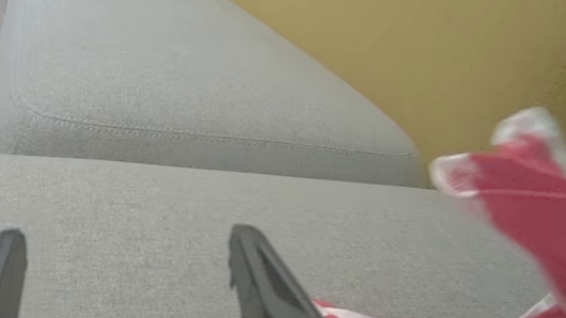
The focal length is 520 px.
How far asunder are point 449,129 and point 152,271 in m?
0.601

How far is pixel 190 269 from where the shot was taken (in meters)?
0.289

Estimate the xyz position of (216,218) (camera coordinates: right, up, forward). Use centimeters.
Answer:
(-4.4, -4.0, 35.2)

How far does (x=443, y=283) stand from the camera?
360 millimetres

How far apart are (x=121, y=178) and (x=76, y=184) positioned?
0.124 feet

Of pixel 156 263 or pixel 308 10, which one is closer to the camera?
pixel 156 263

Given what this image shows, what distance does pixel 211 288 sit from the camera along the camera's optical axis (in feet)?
0.916

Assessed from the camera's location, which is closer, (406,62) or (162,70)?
(162,70)

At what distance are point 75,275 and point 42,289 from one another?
2.1 cm

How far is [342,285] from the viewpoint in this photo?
32.3 centimetres

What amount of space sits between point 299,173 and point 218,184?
0.259m

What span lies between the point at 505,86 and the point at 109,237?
58.9 cm

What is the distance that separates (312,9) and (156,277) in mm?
960

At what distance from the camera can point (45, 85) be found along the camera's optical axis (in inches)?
22.18

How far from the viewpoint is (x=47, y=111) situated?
529 millimetres

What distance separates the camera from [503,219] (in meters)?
0.232

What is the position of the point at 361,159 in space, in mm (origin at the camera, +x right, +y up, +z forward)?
(91, -2, 698)

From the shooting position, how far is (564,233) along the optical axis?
21.8 cm

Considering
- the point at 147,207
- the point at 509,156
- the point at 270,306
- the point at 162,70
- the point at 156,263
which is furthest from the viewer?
the point at 162,70

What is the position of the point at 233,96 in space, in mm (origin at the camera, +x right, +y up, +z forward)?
(-61, 77, 666)

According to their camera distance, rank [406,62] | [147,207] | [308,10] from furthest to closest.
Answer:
[308,10] → [406,62] → [147,207]

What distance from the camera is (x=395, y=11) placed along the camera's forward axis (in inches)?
36.46

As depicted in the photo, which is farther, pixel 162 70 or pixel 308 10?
pixel 308 10
